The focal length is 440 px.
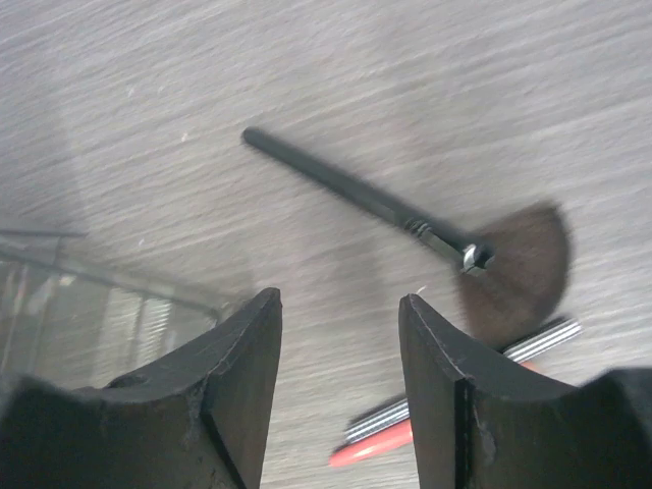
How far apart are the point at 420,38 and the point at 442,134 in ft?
0.181

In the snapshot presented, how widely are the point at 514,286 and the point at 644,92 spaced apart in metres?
0.114

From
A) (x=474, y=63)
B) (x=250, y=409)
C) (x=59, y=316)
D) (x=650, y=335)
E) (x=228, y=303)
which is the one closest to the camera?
(x=250, y=409)

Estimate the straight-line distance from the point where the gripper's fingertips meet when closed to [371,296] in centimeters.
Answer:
9.3

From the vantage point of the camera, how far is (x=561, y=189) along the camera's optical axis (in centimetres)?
21.6

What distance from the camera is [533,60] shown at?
0.729ft

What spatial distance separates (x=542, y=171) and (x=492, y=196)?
0.027 meters

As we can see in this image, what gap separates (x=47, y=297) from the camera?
0.295 meters

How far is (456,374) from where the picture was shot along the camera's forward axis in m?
0.077

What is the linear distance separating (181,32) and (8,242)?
0.516 feet

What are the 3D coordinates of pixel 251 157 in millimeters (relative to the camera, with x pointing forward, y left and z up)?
(261, 43, 51)

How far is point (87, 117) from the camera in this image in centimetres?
29.2

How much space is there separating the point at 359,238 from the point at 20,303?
0.763 ft

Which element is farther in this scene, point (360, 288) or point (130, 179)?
point (130, 179)

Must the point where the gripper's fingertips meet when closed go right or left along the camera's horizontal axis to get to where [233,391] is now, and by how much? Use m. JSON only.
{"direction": "left", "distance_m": 0.022}

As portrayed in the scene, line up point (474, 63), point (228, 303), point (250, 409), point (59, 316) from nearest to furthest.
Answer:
point (250, 409)
point (474, 63)
point (228, 303)
point (59, 316)

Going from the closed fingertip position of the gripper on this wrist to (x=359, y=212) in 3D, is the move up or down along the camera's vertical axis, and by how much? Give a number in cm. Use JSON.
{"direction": "up", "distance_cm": 3.8}

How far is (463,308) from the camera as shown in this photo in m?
0.227

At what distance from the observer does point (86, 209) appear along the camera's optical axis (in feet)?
0.950

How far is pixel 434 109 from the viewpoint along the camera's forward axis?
0.769 feet

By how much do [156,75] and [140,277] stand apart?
126mm

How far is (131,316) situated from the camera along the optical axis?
0.913 ft

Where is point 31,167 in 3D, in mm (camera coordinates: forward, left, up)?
(302, 196, 51)

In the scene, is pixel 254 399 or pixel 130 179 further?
pixel 130 179

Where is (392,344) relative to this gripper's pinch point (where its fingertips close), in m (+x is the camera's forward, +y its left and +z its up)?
(0.087, -0.032, -0.034)

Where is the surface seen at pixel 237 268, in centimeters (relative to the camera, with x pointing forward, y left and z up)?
(26.1, 5.1, -1.4)

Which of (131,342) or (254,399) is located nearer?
(254,399)
